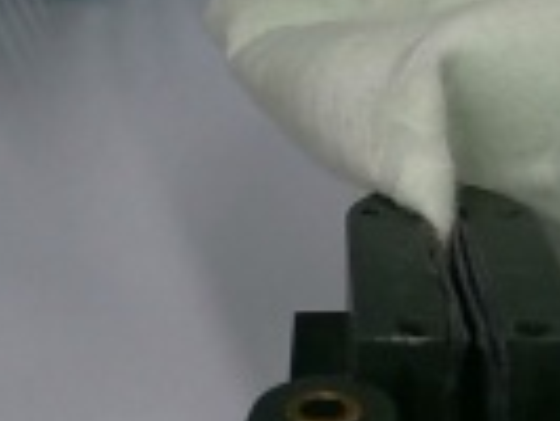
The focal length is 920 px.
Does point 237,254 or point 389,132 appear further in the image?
point 237,254

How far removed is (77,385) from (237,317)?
0.042 meters

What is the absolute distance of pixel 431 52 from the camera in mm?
101

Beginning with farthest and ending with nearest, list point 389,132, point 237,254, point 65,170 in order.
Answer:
point 65,170, point 237,254, point 389,132

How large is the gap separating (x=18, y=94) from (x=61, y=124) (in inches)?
0.85

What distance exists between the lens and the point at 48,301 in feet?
0.803

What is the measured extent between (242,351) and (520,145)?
0.129 m

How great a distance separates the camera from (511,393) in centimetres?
7.4

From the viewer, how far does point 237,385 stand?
219 mm

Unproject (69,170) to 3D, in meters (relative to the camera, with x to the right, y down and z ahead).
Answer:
(-0.060, -0.012, 0.267)

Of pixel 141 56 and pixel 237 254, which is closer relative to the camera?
pixel 237 254

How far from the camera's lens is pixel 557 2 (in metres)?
0.097

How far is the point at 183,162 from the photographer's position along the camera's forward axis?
25.9 cm

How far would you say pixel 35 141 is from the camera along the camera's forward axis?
27.6 cm

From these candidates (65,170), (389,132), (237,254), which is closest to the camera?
(389,132)

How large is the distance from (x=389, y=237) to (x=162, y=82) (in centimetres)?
19.2

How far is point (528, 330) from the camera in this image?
0.251 feet

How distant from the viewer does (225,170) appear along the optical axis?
25.4 cm

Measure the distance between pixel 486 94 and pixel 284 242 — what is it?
0.139 m

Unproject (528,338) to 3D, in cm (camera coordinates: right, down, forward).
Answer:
(2.0, 1.0, 7.4)

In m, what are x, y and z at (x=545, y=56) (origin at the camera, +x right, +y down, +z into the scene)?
(0.029, -0.017, 0.097)

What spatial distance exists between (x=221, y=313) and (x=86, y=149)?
0.072 metres
